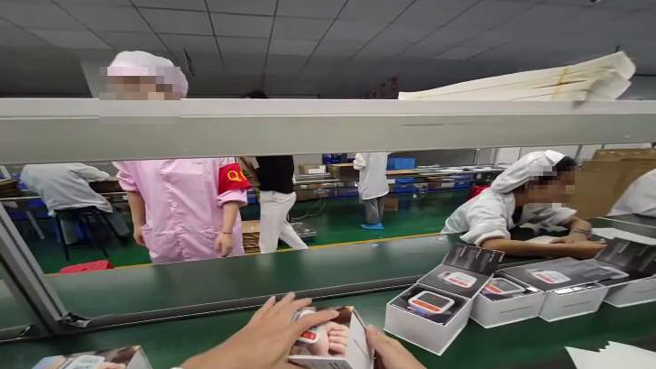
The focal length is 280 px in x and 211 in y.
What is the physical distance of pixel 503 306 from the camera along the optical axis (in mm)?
522

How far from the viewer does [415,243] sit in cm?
124.3

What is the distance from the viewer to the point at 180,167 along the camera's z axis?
1.102 meters

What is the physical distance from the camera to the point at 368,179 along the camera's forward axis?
10.733 feet

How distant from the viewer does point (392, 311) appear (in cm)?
48.4

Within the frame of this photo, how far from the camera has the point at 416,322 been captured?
452 mm

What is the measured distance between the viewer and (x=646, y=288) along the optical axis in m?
0.605

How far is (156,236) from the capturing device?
3.805ft

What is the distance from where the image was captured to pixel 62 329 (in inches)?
20.79

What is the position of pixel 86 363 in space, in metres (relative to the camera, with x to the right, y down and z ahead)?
(-0.314, 0.304, 0.303)

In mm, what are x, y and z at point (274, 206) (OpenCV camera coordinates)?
(-381, 216, 2037)

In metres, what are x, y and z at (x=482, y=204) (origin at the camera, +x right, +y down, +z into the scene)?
(0.600, 0.110, 1.116)
